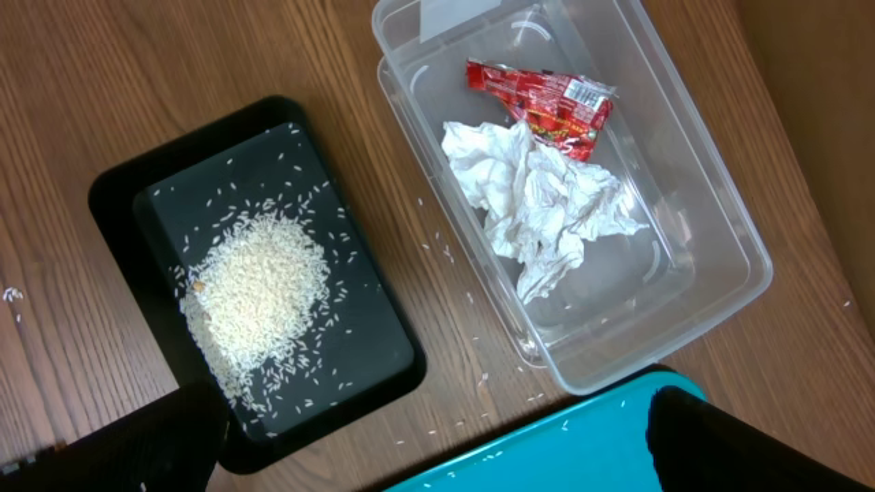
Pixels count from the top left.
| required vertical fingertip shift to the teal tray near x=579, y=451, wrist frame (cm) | down: 28.3 |
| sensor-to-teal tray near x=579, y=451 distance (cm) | 41.5 |
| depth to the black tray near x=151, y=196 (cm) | 38.8 |
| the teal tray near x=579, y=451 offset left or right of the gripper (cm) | right: 13.1 |
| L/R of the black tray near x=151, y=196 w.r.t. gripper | left |
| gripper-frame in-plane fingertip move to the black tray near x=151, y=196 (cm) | left: 25.4 / down: 5.8 |
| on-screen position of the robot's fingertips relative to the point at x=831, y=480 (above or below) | above |
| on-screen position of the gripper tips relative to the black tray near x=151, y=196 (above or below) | below |
